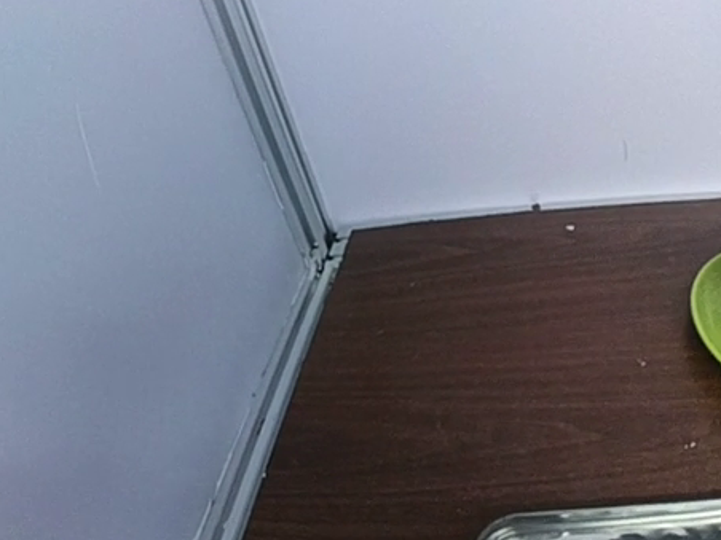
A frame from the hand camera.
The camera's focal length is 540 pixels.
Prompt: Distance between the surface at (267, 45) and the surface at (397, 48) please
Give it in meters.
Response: about 0.120 m

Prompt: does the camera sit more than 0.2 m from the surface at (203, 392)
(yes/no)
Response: yes

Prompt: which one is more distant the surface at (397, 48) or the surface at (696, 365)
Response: the surface at (397, 48)

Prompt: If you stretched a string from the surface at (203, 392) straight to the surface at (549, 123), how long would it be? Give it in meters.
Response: about 0.363 m

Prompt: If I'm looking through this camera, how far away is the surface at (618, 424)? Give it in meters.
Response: about 0.271 m

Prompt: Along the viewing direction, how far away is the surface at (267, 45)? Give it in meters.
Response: about 0.460 m

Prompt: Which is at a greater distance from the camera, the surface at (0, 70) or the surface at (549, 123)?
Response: the surface at (549, 123)

